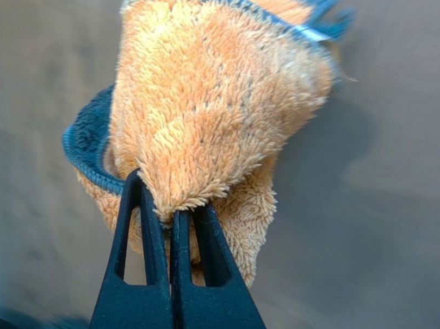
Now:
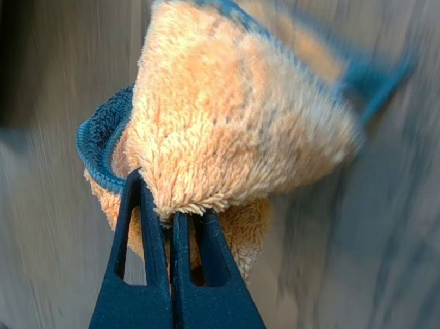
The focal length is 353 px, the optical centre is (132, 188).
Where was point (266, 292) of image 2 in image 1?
[30, 182]
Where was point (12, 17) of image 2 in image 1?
out of view
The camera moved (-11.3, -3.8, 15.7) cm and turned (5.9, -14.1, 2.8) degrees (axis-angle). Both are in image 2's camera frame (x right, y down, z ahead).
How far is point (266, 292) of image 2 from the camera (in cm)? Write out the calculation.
Match in image 1: (30, 182)
Lens distortion: small
Without the rotation = (30, 182) rotated by (-5.9, 14.1, -2.8) degrees = (120, 221)
Shift in x = 120 − 266 = -146 px
Pixels from centre = 120 − 132 = -12 px
Depth = (focal length × move right − pixels from centre × move ahead) / shift = (353 × (-11.3) − (-12) × 15.7) / (-146) = (-3988.9 − (-188.4)) / (-146) = -3800.5 / (-146) = 26.0 cm
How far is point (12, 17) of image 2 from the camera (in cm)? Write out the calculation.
Match in image 1: out of view, so can't triangulate
Depth ≈ 32.8 cm
